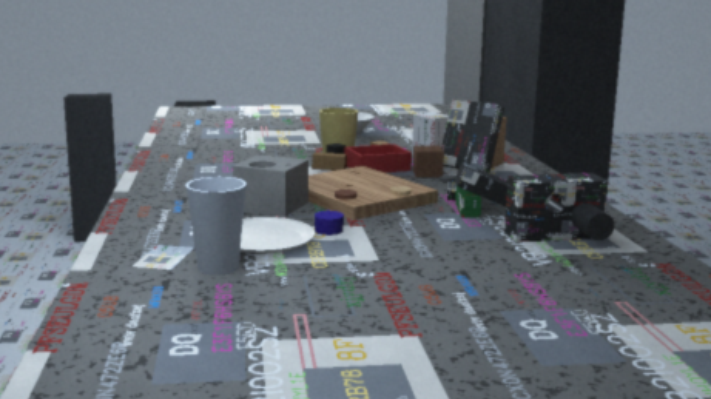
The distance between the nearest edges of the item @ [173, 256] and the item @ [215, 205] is 0.030 m.
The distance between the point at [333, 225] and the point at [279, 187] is 0.128 m.
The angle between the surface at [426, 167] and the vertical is 0 degrees.
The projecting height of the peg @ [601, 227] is 0.050 m.
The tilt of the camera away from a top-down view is 74 degrees.
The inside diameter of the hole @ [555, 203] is 0.030 m.
